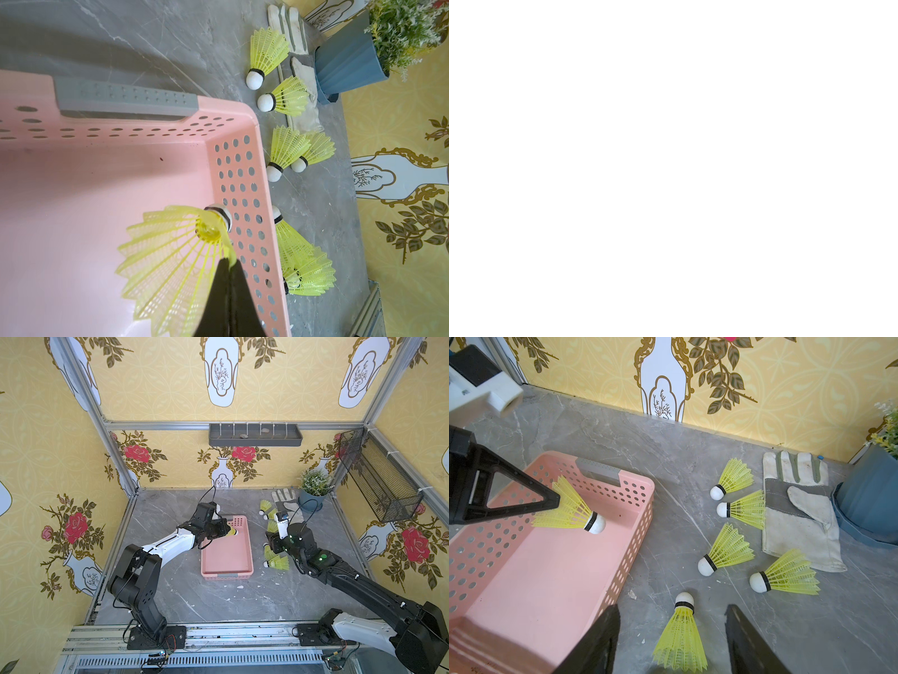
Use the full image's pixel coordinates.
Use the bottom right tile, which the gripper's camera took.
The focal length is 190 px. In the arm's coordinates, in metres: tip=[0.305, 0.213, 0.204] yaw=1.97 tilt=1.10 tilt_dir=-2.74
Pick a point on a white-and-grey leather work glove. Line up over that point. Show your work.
White-and-grey leather work glove: at (801, 518)
Where the gripper would land: (668, 640)
Gap right in the picture ≈ 0.250 m
Gap up in the picture ≈ 0.188 m
Picture right, in the arm's axes = (cos(yaw), sin(yaw)) = (cos(1.97), sin(1.97)) = (-0.389, 0.921)
Picture up, in the arm's axes = (-sin(yaw), cos(yaw)) = (-0.921, -0.389)
Move = gap right × picture right + gap up × picture up = 0.250 × (-0.389, 0.921) + 0.188 × (-0.921, -0.389) = (-0.270, 0.157) m
Target = tip + move = (0.305, 0.213) + (-0.270, 0.157) = (0.035, 0.370) m
Length of the move = √((-0.270)² + 0.157²) = 0.312 m
Already lined up (within 0.02 m)? 0.312 ≥ 0.02, so no
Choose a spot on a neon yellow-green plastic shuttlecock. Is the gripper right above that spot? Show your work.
Neon yellow-green plastic shuttlecock: at (573, 512)
Where the gripper would land: (668, 640)
Gap right in the picture ≈ -0.124 m
Gap up in the picture ≈ 0.123 m
Picture right, in the arm's axes = (cos(yaw), sin(yaw)) = (cos(1.97), sin(1.97)) = (-0.389, 0.921)
Picture up, in the arm's axes = (-sin(yaw), cos(yaw)) = (-0.921, -0.389)
Move = gap right × picture right + gap up × picture up = -0.124 × (-0.389, 0.921) + 0.123 × (-0.921, -0.389) = (-0.065, -0.162) m
Target = tip + move = (0.305, 0.213) + (-0.065, -0.162) = (0.240, 0.051) m
Length of the move = √((-0.065)² + (-0.162)²) = 0.175 m
Lined up (within 0.02 m)? 0.175 ≥ 0.02, so no
